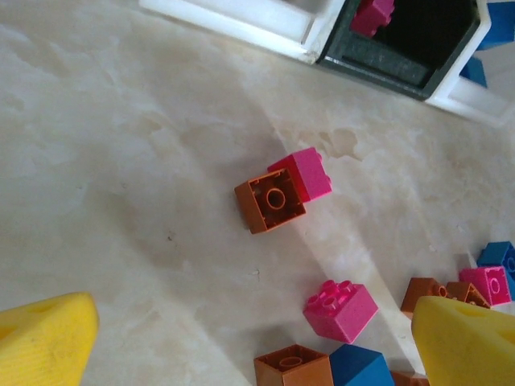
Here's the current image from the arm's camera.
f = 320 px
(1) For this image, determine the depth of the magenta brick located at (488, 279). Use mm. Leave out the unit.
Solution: 277
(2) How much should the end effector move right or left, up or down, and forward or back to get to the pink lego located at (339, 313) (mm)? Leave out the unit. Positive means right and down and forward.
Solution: [+49, +70, +66]
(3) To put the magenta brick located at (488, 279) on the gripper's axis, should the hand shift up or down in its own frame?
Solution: down
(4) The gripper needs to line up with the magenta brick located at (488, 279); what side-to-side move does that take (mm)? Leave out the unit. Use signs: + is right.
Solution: +207
